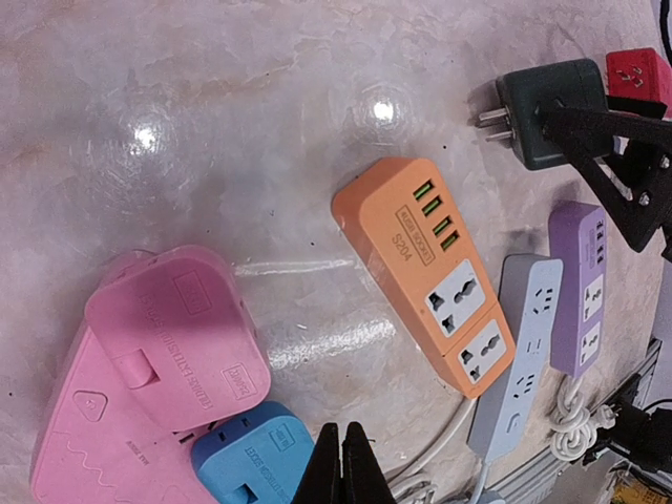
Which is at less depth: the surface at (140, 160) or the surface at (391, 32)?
The surface at (140, 160)
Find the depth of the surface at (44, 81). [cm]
Approximately 12.0 cm
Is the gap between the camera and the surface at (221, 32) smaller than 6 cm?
Nope
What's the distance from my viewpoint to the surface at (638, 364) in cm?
Approximately 45.7 cm
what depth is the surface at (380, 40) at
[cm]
Approximately 18.1 cm
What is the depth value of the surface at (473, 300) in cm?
Approximately 19.9 cm
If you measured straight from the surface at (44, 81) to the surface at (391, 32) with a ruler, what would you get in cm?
Approximately 18.2 cm
